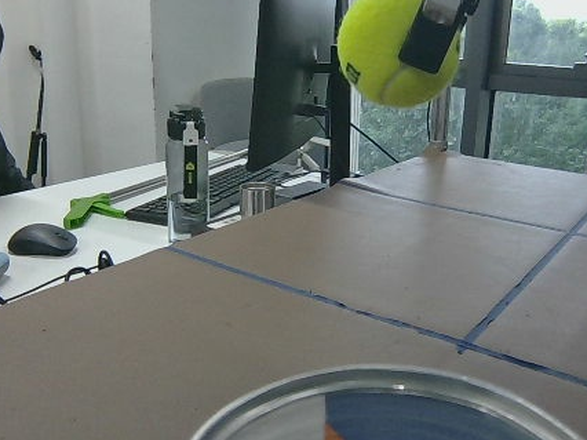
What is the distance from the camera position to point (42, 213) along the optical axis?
125.9 cm

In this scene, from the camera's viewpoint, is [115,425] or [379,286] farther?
[379,286]

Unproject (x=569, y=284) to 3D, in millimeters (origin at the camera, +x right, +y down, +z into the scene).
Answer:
(316, 74, 716)

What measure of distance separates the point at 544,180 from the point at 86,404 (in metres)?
0.97

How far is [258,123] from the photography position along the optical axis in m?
1.04

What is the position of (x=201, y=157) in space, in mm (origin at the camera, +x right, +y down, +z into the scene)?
(-149, -101, 1055)

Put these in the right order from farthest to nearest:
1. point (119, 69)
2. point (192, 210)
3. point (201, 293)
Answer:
point (119, 69) > point (192, 210) > point (201, 293)

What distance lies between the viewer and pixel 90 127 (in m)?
2.60

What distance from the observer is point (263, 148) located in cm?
108.3

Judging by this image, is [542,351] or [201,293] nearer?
[542,351]

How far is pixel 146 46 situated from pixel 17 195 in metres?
1.12

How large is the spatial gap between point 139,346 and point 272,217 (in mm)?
393

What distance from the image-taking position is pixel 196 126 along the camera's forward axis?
1040mm

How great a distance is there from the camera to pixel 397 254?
80.4cm

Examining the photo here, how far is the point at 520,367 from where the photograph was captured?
546 mm

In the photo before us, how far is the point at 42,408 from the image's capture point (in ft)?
1.60

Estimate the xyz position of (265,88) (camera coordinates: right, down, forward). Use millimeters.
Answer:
(-46, -213, 1043)

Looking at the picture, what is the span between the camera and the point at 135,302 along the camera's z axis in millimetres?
661

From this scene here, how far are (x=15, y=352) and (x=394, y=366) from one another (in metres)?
0.32

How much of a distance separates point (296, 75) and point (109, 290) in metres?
0.63

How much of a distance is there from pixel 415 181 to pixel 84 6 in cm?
178.6

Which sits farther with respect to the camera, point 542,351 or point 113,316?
point 113,316

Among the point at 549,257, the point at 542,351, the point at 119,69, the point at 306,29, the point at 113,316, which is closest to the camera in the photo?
the point at 542,351
